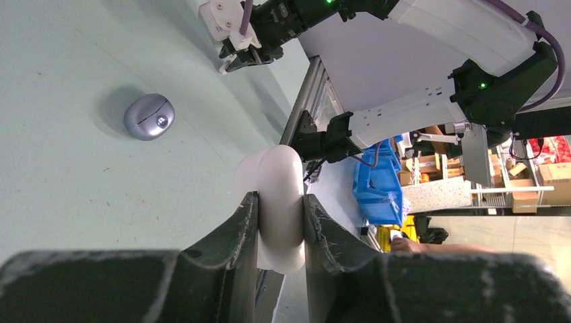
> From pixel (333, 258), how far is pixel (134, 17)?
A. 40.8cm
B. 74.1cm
A. 40.8cm
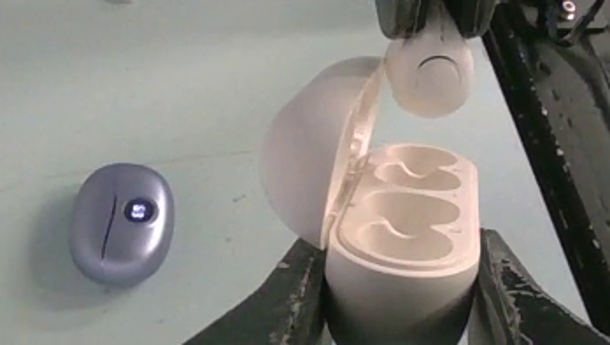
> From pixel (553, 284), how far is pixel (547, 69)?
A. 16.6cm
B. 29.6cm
A. 16.6cm
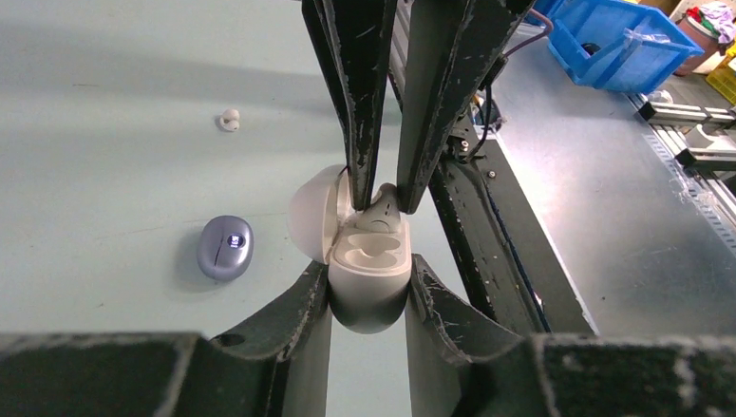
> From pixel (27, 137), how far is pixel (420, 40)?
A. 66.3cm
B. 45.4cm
B. 45.4cm
